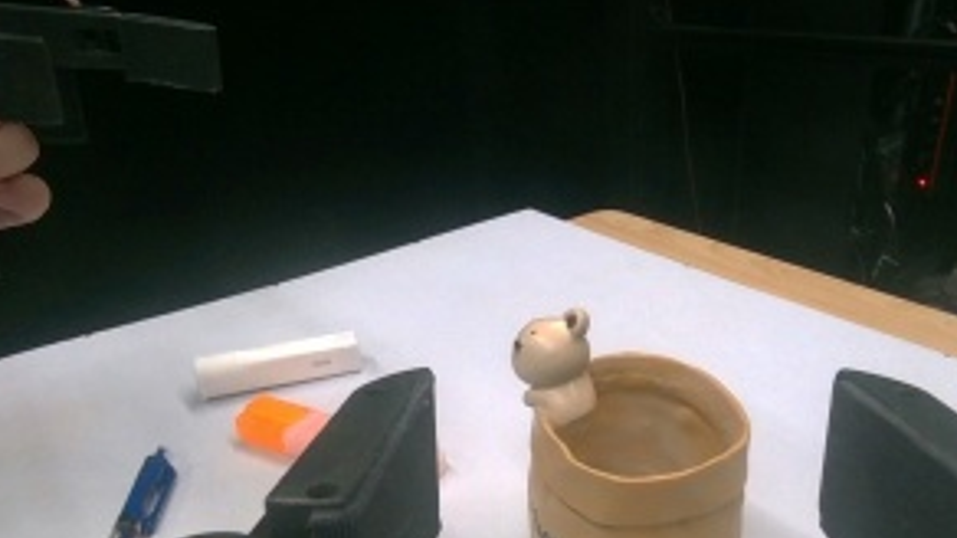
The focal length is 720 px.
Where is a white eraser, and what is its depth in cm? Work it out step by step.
Location: (234, 372)
Edges: (196, 379), (357, 350)
Span in the image = √((357 − 196)² + (379 − 350)²) = 164 px
True span ≈ 8.8 cm
Depth = focal length × true span ÷ span in the image = 720 × 8.8 ÷ 164 = 38.6 cm
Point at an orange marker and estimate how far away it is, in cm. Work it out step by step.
Location: (280, 424)
Edges: (271, 452), (287, 402)
Span in the image = √((287 − 271)² + (452 − 402)²) = 52 px
True span ≈ 2.6 cm
Depth = focal length × true span ÷ span in the image = 720 × 2.6 ÷ 52 = 36.0 cm
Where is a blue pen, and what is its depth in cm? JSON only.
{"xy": [142, 513], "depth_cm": 30.9}
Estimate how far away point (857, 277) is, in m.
1.949
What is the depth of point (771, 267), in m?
0.586
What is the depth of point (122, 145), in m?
0.852
